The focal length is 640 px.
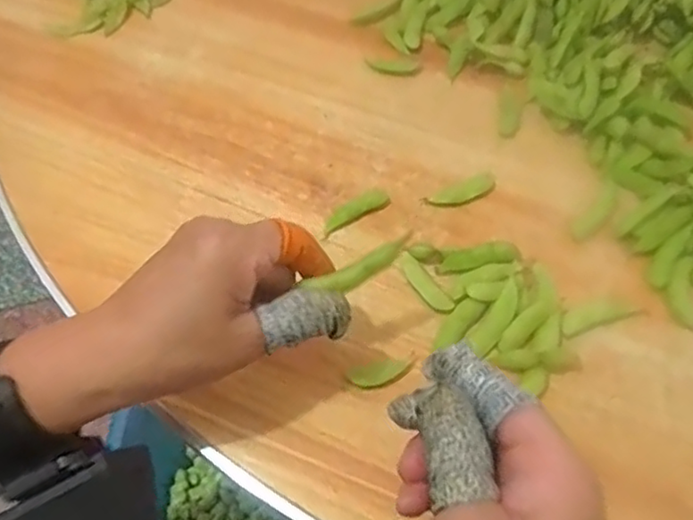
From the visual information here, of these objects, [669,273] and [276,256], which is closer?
[276,256]

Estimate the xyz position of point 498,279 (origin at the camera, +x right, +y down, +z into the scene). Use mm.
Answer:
(87, 11, 365)

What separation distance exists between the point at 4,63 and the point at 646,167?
0.463m

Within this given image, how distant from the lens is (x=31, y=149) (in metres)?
0.431

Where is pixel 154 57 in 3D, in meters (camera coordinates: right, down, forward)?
(-0.144, -0.152, 0.480)

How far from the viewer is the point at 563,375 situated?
0.339 metres

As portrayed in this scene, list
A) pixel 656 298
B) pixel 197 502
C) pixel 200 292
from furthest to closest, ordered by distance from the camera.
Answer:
pixel 197 502
pixel 656 298
pixel 200 292

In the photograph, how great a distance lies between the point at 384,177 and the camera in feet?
1.364

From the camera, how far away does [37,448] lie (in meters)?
0.265

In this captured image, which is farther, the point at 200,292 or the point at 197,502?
the point at 197,502

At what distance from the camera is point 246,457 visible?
1.053ft

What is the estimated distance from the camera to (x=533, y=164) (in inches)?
16.44

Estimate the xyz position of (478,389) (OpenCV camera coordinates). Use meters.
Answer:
(0.051, 0.050, 0.246)

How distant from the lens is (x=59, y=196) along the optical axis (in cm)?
40.7

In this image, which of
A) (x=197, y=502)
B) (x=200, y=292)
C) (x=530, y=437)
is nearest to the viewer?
(x=530, y=437)

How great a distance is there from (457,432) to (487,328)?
0.132 meters

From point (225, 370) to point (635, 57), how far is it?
0.366 metres

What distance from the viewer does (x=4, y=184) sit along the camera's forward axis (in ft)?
1.345

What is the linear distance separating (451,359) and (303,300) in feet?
0.236

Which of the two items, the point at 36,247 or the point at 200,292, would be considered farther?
the point at 36,247

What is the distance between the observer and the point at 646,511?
0.994 feet

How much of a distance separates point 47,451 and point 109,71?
303 millimetres

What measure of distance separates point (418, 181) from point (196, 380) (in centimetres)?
20.6
